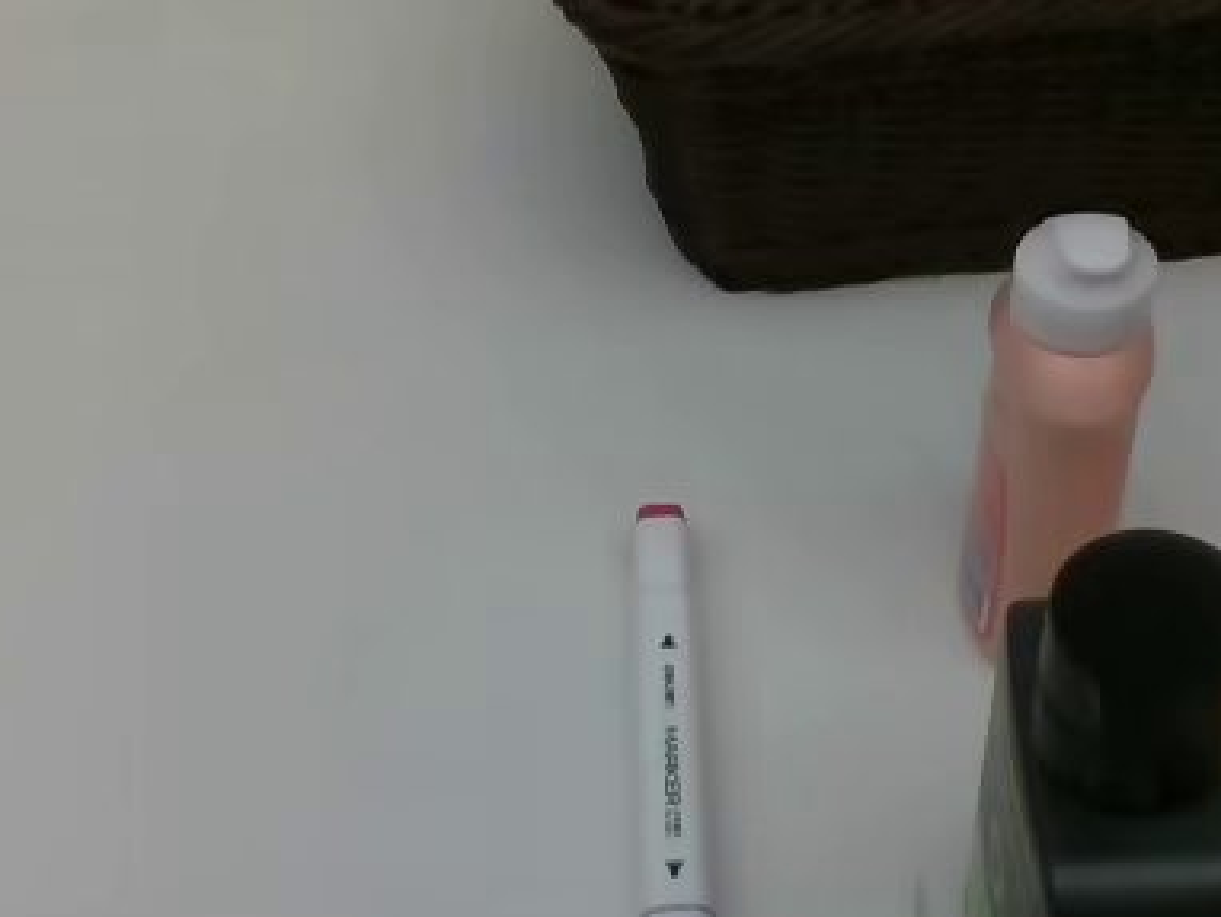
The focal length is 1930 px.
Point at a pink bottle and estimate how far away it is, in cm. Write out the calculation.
Position in the image: (1065, 420)
Opposite edges: (983, 422), (1132, 439)
Size in the image = √((1132 − 983)² + (439 − 422)²) = 150 px
Actual size ≈ 3.1 cm
Depth = focal length × actual size ÷ size in the image = 1930 × 3.1 ÷ 150 = 39.9 cm
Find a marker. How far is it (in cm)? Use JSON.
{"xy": [676, 803], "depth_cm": 41.5}
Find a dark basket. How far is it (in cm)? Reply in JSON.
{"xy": [1107, 55], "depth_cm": 46.2}
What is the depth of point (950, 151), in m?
0.486
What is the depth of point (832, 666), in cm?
45.5
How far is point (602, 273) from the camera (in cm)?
53.9
